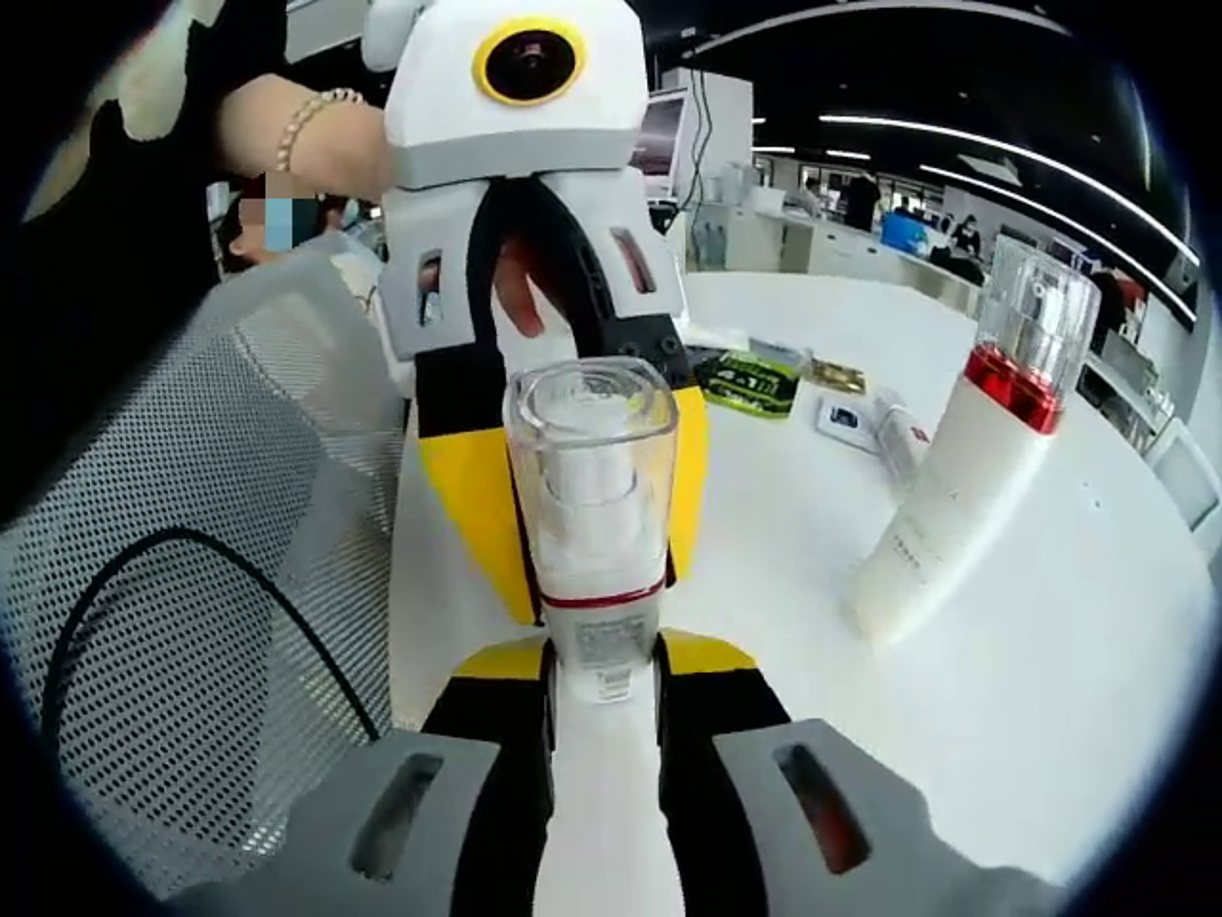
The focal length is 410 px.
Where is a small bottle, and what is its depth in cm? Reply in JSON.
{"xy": [592, 425], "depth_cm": 6.3}
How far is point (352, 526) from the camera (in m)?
0.22
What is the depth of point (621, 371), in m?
0.07
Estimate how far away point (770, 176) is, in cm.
420.4
